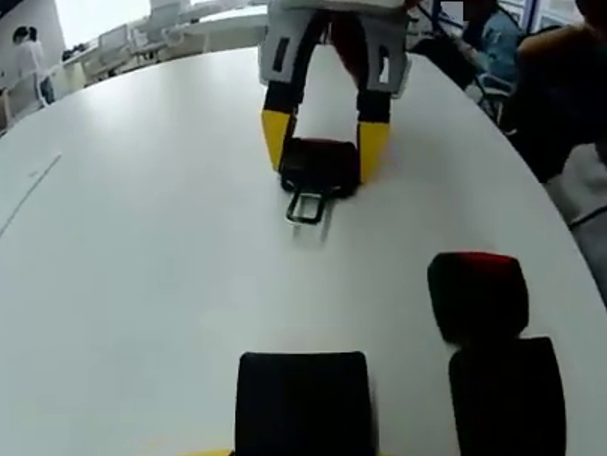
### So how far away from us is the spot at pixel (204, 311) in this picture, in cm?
Maybe 16.4cm.

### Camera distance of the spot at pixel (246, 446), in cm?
Depth: 8.7cm.

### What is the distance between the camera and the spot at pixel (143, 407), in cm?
I'd say 12.5cm.

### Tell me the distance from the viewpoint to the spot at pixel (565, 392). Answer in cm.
I'd estimate 12.3cm.

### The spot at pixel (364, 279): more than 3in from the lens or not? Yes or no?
Yes.

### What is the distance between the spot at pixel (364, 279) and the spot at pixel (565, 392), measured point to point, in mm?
It comes to 147mm.

